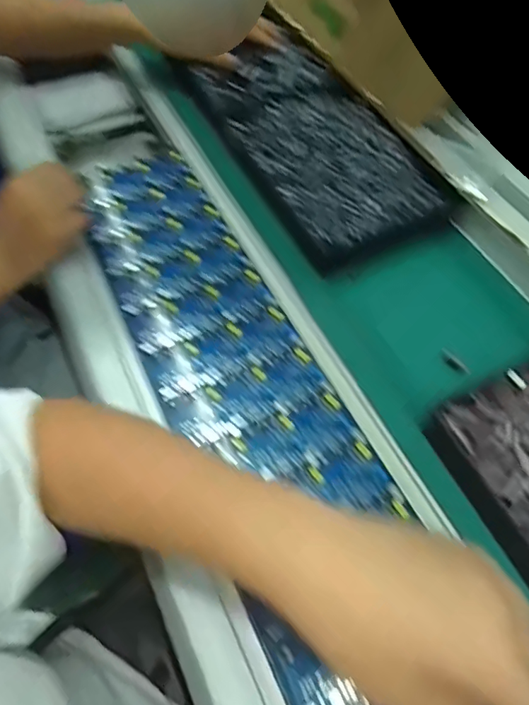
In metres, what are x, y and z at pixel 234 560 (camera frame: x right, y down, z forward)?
(-0.015, 0.103, 0.237)

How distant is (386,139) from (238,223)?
0.600ft

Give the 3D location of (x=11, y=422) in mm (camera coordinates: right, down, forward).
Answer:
(-143, 39, 271)

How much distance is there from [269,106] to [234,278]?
0.678 feet

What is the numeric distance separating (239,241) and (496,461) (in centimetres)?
29.8

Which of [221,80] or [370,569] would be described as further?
[221,80]

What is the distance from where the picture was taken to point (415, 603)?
21.5 centimetres

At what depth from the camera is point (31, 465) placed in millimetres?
263

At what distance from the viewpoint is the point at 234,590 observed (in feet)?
1.045

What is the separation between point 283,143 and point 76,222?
22.7 cm

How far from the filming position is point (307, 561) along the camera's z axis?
0.752 ft

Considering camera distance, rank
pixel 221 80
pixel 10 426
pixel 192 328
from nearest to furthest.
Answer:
pixel 10 426, pixel 192 328, pixel 221 80

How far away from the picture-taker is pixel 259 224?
47.8cm

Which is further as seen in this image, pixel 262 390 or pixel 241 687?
pixel 262 390

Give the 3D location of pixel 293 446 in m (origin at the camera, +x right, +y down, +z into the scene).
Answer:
(0.023, 0.074, 0.378)

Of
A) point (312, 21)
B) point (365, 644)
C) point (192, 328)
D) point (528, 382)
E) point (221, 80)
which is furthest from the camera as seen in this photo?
point (312, 21)

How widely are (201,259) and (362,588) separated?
0.329 m

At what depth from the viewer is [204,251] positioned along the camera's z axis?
0.466 m

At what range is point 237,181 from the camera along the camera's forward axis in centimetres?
50.3

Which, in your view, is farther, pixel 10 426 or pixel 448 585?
pixel 10 426

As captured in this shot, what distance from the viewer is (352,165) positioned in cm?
49.2

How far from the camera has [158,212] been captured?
48.7 centimetres

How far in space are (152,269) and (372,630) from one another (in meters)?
0.353
